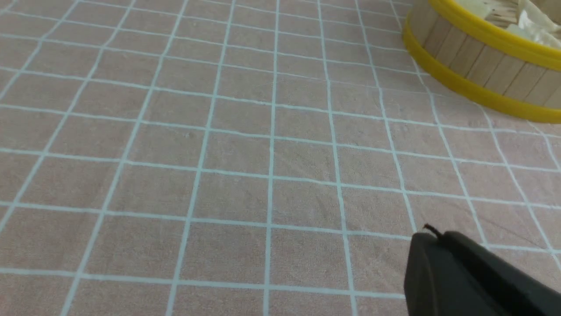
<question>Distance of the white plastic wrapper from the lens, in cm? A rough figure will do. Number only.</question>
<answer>39</answer>
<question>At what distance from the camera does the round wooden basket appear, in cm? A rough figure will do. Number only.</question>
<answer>35</answer>
